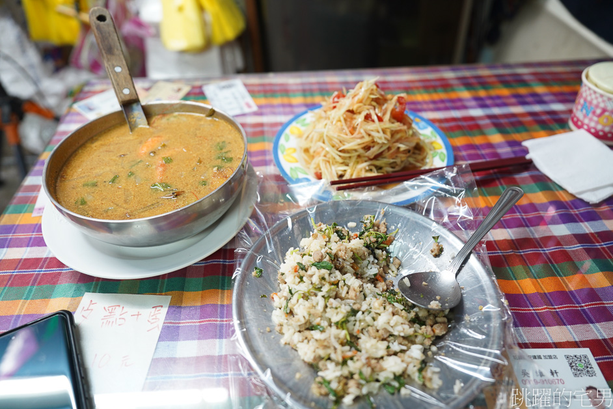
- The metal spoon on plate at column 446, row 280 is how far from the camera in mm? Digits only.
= 402
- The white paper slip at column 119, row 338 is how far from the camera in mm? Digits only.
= 406
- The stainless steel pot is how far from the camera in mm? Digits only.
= 391
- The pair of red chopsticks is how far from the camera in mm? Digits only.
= 524
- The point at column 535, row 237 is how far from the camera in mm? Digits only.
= 501
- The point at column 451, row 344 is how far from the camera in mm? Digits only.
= 370
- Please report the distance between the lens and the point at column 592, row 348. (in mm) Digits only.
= 403
